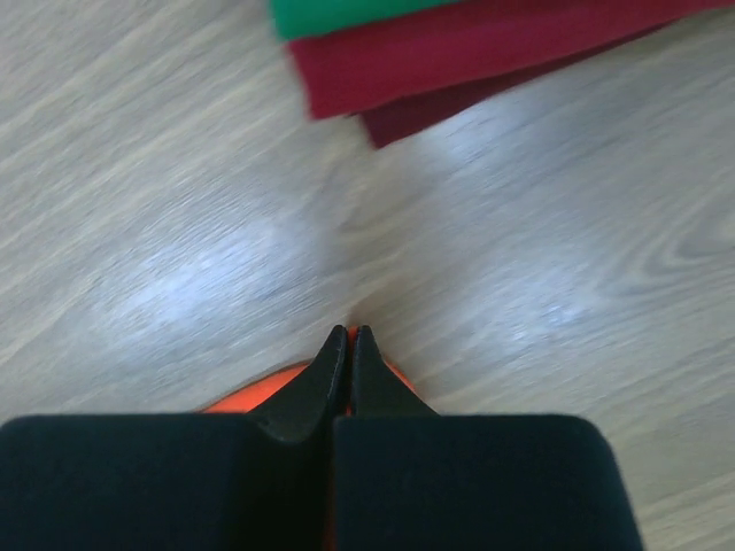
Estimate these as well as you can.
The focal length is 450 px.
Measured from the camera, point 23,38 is 5in away.
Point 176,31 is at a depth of 5in.
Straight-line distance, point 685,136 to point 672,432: 4in.
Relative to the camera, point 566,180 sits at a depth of 6in.
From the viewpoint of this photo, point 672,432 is 6in away.
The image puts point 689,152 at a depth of 6in.
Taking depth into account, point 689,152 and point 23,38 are 8in apart.
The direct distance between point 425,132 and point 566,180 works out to 2in.
